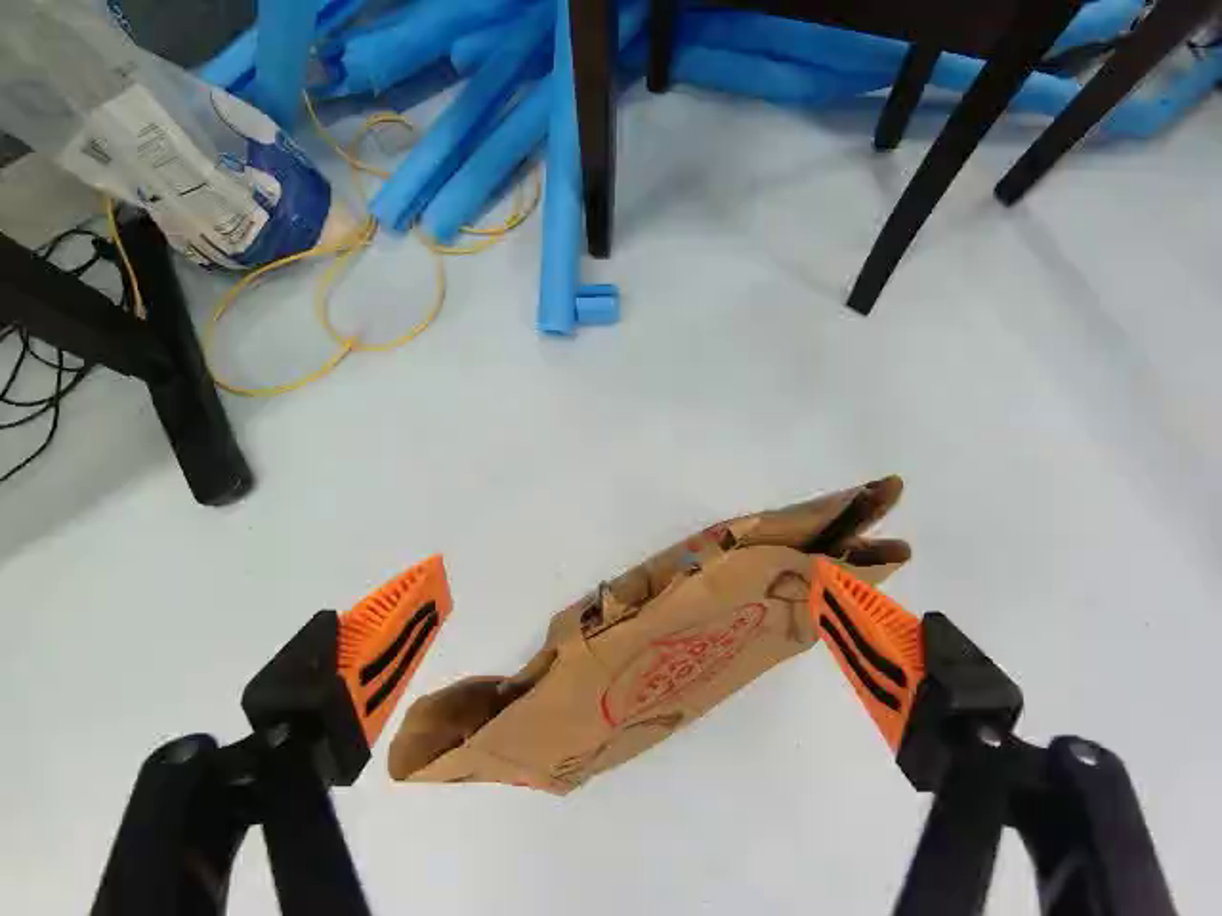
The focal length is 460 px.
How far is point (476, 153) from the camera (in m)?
0.731
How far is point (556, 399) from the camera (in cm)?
69.1
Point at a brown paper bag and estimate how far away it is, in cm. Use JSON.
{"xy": [655, 647], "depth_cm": 37.4}
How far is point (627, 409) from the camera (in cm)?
68.8
